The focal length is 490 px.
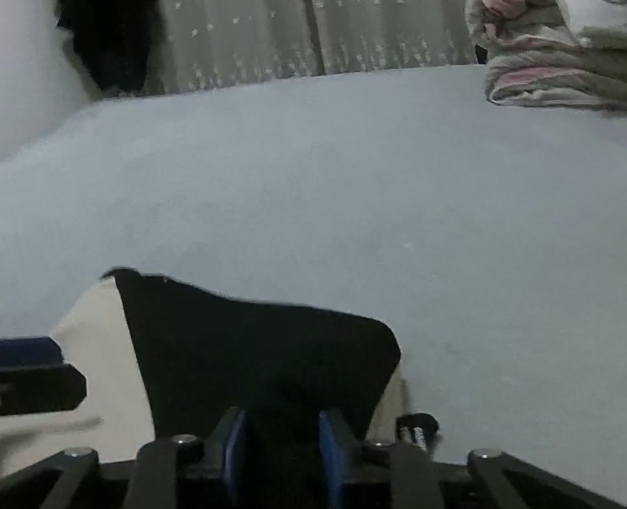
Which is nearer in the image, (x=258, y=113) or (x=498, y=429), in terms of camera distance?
(x=498, y=429)

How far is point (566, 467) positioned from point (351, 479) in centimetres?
14.2

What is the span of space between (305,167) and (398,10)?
1969mm

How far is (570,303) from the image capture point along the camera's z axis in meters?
0.277

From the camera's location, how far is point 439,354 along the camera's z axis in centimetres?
25.6

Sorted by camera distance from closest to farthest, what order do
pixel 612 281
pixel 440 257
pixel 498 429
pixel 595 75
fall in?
pixel 498 429 → pixel 612 281 → pixel 440 257 → pixel 595 75

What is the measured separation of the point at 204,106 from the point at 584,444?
1.224 meters

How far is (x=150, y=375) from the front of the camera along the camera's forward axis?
17.2 centimetres

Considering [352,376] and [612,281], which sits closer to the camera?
[352,376]

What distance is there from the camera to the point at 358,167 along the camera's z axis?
564 mm

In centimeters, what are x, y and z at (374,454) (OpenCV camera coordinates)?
(1.3, 4.1, 9.5)

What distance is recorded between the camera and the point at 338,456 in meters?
0.097

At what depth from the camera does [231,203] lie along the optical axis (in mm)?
517

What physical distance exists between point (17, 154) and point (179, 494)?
59.87 inches

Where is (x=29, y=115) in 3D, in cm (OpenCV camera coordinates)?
(-143.1, -75.0, 213.8)

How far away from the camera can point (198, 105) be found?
4.207 ft

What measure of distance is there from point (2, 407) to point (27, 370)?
1.8 centimetres

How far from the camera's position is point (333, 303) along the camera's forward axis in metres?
0.318

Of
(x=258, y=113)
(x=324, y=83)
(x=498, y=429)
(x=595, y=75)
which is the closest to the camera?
(x=498, y=429)

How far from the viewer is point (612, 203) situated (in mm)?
392

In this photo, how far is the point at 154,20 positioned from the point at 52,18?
1.910 ft

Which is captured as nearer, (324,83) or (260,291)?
(260,291)

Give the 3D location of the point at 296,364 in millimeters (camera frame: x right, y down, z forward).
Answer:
(-5, 36, 160)
